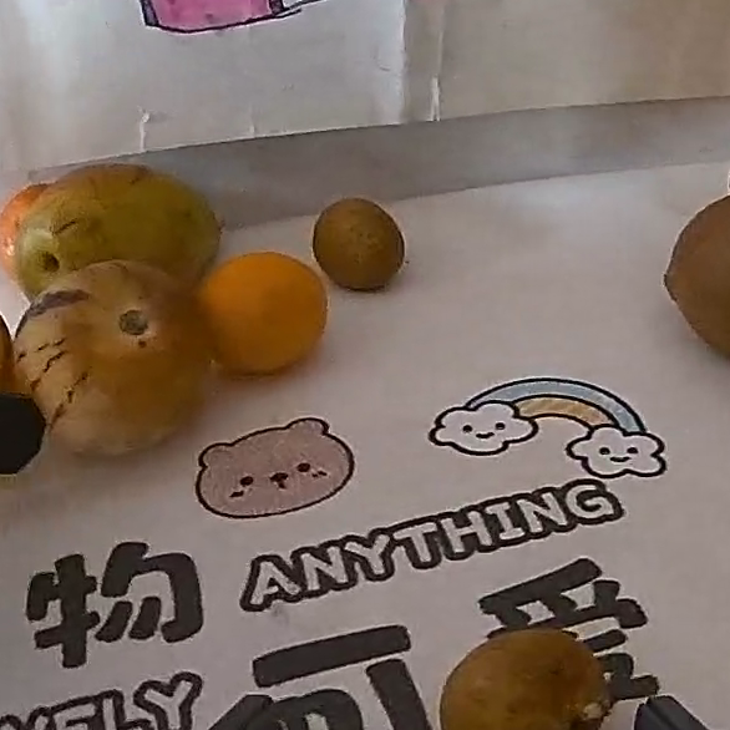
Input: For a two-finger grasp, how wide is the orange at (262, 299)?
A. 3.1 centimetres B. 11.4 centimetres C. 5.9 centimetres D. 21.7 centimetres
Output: A
